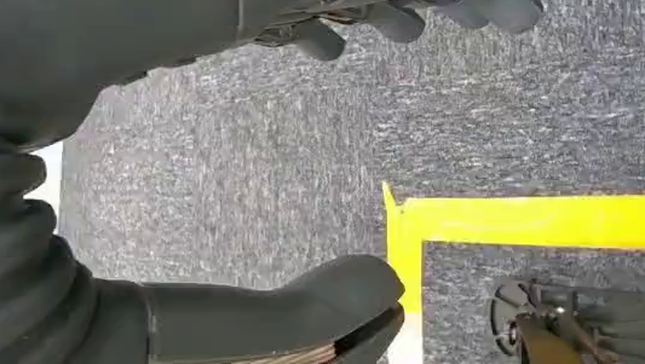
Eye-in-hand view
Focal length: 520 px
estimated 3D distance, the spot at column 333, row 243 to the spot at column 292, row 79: 29.4 cm.
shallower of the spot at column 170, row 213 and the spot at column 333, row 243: The spot at column 333, row 243.
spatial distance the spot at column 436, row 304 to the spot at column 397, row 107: 28.5 cm.
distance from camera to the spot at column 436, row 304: 70.5 cm.
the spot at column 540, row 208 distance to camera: 60.2 cm.
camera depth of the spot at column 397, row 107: 75.2 cm.
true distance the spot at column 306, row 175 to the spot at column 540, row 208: 40.4 cm.
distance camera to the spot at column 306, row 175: 88.2 cm.
